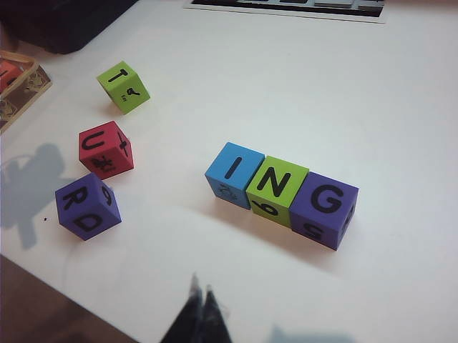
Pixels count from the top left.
Would moving the gripper 50 cm in its pointing direction leave it still before the red block located at (105, 150)? Yes or no?
no
Is the lime green block located at (274, 186) within a radius of 40 cm around the gripper fingertips? Yes or no?
yes
Is the gripper more to the left than the red block located at (105, 150) is? Yes or no?
no
